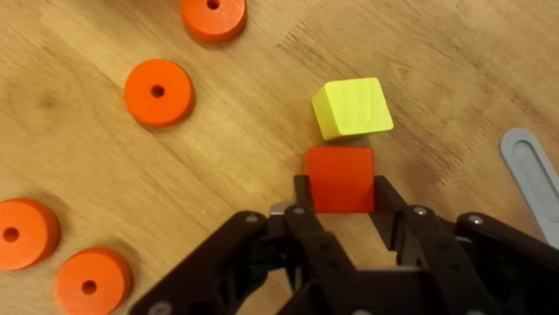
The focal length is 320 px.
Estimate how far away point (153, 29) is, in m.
0.18
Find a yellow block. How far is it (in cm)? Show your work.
Pixel: (352, 113)
Opposite edges: (347, 80), (356, 135)
Span in the image = sqrt((356 - 347)^2 + (135 - 80)^2) = 56 px
Real span ≈ 2.8 cm
Depth = focal length * real span / span in the image = 320 * 2.8 / 56 = 16.0 cm
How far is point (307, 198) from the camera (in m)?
0.14
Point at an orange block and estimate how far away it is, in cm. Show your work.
Pixel: (336, 166)
Opposite edges: (338, 147), (338, 212)
Span in the image = 212 - 147 = 65 px
Real span ≈ 3.3 cm
Depth = focal length * real span / span in the image = 320 * 3.3 / 65 = 16.2 cm
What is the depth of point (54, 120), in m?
0.18
